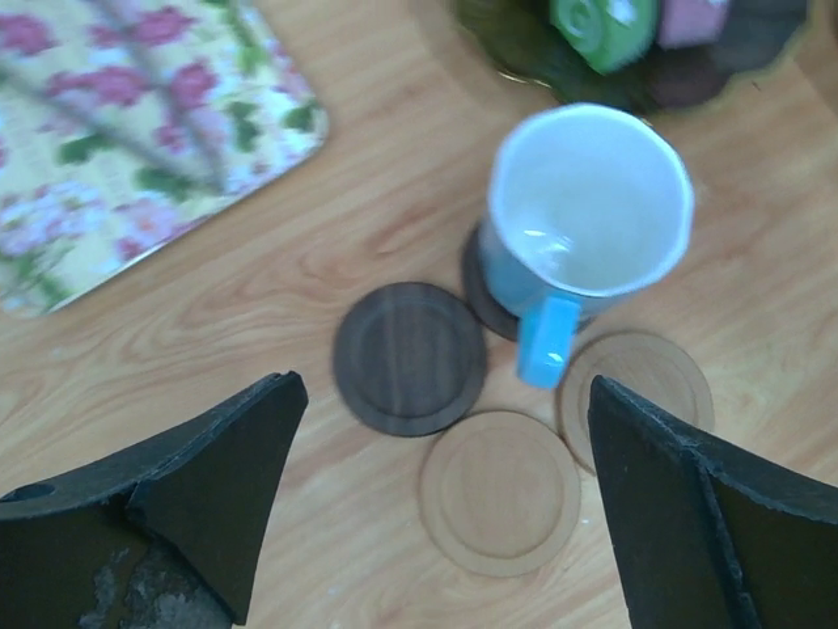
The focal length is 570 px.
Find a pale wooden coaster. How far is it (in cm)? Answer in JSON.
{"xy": [500, 478], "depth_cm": 31.7}
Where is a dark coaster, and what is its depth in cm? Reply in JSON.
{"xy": [407, 343], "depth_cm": 32.9}
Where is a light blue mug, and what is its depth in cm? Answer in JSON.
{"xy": [585, 228], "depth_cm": 26.7}
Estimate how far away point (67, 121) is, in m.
0.350
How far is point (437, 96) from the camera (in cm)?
36.7
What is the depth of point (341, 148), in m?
0.358
